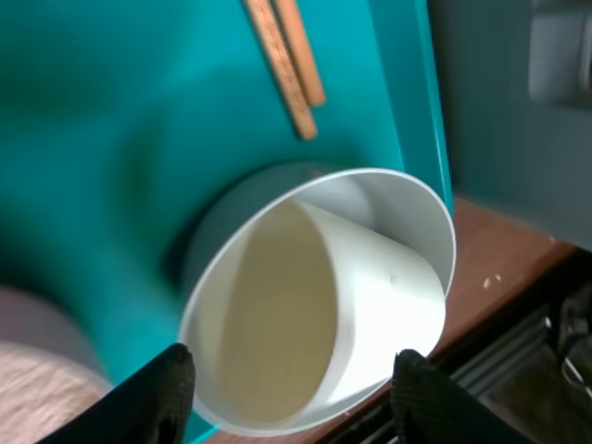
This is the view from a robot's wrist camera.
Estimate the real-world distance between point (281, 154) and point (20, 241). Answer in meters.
0.104 m
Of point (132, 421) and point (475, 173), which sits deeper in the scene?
point (475, 173)
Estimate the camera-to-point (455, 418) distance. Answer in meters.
0.062 m
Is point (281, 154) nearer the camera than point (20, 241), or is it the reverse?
point (20, 241)
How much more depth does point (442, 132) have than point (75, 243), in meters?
0.036 m
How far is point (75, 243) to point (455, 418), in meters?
0.142 m
